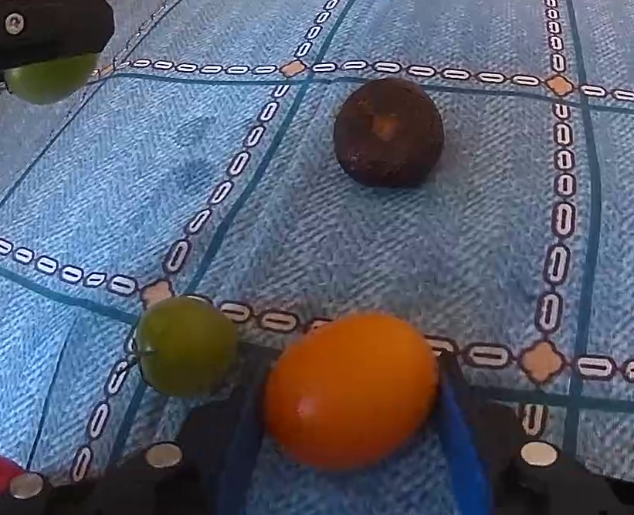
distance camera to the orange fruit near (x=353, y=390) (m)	0.101
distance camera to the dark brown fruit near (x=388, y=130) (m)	0.155
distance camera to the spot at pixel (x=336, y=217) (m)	0.165
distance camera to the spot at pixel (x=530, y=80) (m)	0.186
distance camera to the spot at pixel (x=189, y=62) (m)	0.244
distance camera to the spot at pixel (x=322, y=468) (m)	0.107
